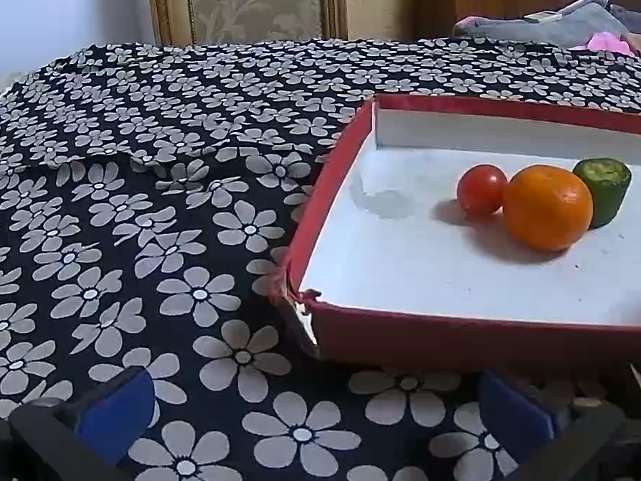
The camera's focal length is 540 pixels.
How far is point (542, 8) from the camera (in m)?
1.299
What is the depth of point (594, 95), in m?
0.440
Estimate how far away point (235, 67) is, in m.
0.543
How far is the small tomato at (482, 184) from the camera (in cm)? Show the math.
Actual span: about 3.0 cm
Opposite edges: (472, 220), (488, 163)
Apparent span = sqrt((488 - 472)^2 + (220 - 163)^2) = 59 px
Depth = focal length * actual span / apparent span = 540 * 3.0 / 59 = 27.5 cm
